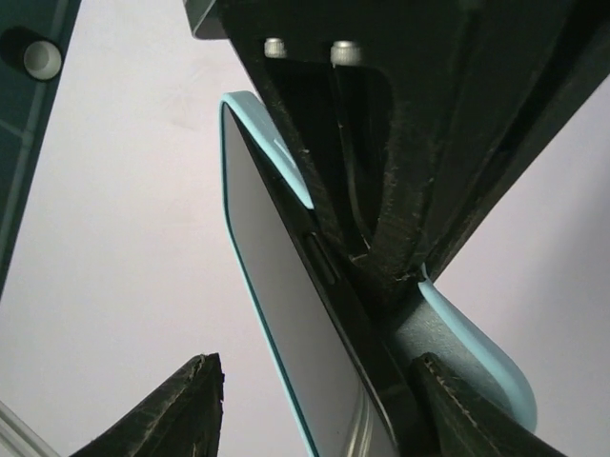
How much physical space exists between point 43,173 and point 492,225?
2.152ft

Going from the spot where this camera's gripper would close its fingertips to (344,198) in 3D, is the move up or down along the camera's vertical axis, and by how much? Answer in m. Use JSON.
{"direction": "up", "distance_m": 0.041}

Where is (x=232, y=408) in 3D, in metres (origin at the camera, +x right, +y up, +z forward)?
(-0.097, -0.240, 0.547)

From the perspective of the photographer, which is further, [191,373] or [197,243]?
[197,243]

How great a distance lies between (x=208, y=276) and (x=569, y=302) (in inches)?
16.25

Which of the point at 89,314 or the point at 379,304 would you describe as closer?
the point at 379,304

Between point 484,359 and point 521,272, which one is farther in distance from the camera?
point 521,272

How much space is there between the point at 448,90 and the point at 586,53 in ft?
0.105

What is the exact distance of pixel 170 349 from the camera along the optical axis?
1.905ft

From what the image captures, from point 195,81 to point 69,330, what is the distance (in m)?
0.443

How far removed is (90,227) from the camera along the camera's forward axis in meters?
0.621

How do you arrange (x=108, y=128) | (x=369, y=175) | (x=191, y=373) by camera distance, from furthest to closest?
1. (x=108, y=128)
2. (x=369, y=175)
3. (x=191, y=373)

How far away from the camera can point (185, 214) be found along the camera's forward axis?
554 millimetres

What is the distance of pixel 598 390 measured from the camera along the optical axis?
1.278 ft

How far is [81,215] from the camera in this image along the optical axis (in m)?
0.627

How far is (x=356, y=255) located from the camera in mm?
101

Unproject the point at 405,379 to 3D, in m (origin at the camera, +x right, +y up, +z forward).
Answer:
(0.022, -0.034, 0.092)

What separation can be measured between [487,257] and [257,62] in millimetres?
388

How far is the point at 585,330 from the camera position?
1.277 feet

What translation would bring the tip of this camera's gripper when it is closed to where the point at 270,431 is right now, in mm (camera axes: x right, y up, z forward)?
(-47, -226, 432)

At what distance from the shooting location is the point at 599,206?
1.234 ft

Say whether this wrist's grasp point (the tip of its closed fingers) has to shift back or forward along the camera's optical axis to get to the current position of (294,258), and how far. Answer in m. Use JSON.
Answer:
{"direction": "forward", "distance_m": 0.020}

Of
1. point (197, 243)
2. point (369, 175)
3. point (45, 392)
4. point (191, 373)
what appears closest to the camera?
point (191, 373)

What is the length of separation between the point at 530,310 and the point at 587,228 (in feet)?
0.311

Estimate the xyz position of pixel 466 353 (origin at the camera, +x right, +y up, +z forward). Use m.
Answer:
(0.034, -0.026, 0.085)

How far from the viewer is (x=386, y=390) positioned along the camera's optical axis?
0.270ft

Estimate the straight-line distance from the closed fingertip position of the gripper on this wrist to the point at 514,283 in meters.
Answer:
0.375
